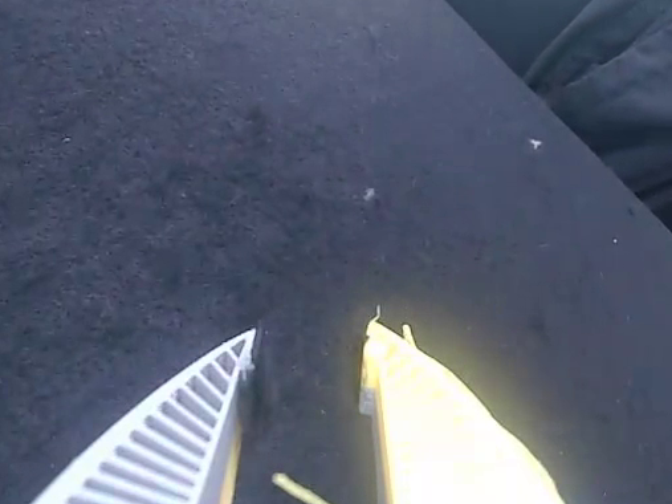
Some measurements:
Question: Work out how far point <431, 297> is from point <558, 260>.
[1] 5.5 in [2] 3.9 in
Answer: [2] 3.9 in

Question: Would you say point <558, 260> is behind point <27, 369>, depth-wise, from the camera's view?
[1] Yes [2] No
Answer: [1] Yes

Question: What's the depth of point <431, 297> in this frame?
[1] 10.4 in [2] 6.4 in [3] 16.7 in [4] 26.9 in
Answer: [1] 10.4 in

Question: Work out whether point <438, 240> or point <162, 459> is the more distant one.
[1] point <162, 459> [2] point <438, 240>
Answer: [2] point <438, 240>

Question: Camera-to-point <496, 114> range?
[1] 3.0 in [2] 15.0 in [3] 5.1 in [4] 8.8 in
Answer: [2] 15.0 in

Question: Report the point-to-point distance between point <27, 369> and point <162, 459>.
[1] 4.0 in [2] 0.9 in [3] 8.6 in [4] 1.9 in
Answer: [1] 4.0 in

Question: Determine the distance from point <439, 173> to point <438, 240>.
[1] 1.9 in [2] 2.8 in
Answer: [1] 1.9 in

